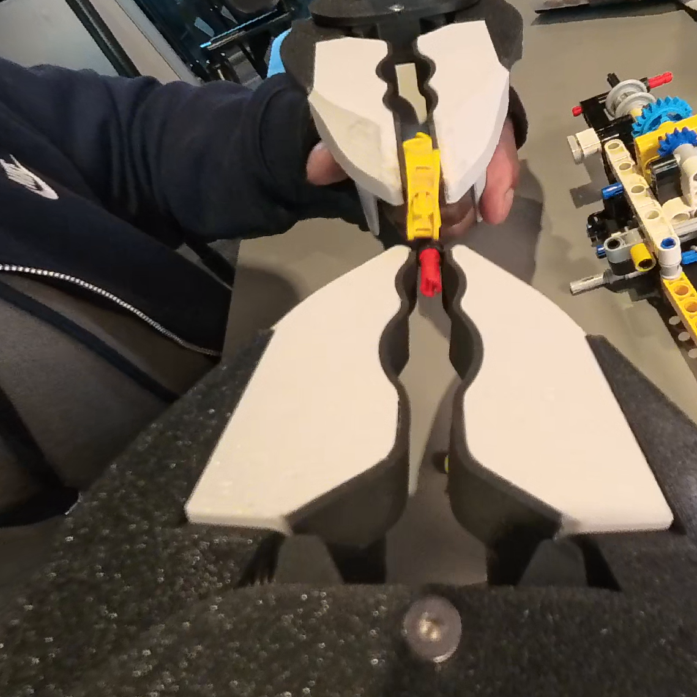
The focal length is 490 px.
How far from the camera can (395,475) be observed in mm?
74

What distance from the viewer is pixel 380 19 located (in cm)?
17.7

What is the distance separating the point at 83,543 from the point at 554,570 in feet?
0.186

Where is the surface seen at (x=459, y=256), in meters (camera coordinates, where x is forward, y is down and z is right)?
(0.115, -0.023, 0.028)

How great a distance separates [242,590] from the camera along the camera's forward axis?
0.060 meters

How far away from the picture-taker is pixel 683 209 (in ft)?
0.498

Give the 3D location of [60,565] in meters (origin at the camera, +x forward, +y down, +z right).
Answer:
(0.068, 0.024, -0.032)

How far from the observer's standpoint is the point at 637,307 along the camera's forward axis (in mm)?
186

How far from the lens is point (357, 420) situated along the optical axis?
0.080 m

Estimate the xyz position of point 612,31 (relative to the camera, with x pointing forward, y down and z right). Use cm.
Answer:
(29.3, -22.3, 18.5)

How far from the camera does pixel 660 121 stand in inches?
6.22

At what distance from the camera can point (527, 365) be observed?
0.280 feet

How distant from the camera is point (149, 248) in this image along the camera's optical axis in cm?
34.3
